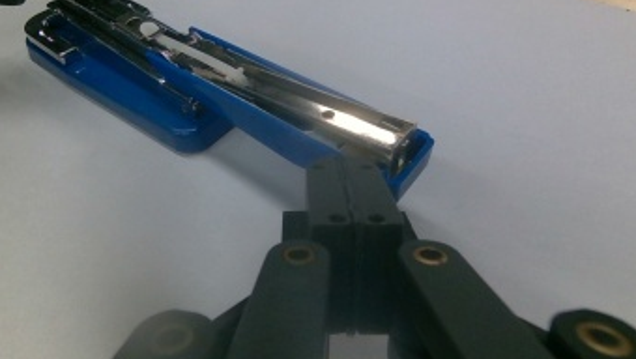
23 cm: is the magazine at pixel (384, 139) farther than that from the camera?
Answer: No.
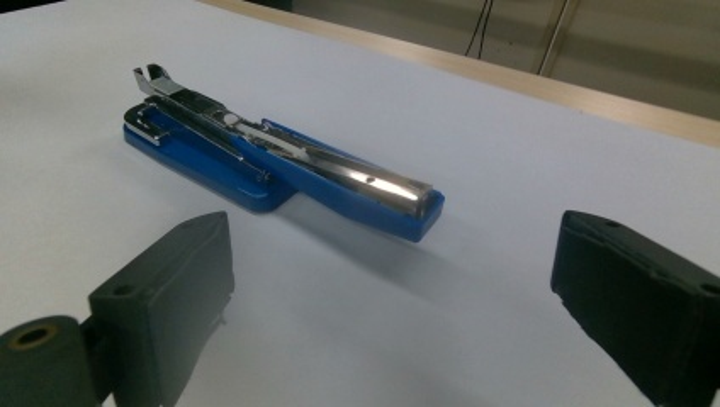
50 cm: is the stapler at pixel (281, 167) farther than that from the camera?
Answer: No.
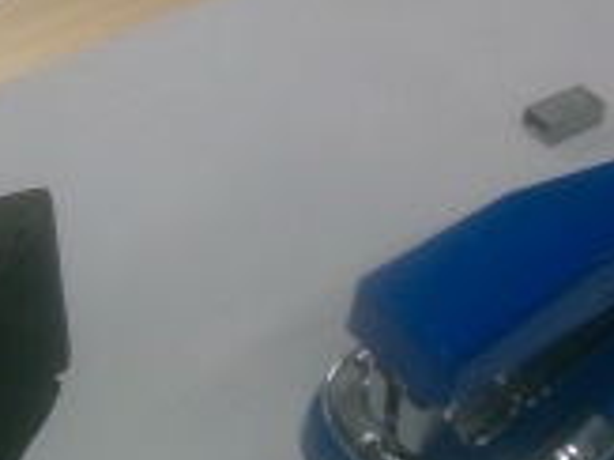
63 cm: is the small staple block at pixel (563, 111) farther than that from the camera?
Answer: No.
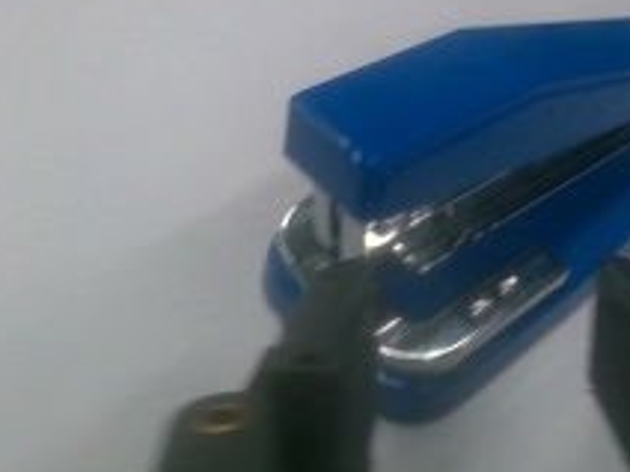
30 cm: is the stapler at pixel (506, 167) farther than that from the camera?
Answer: No.
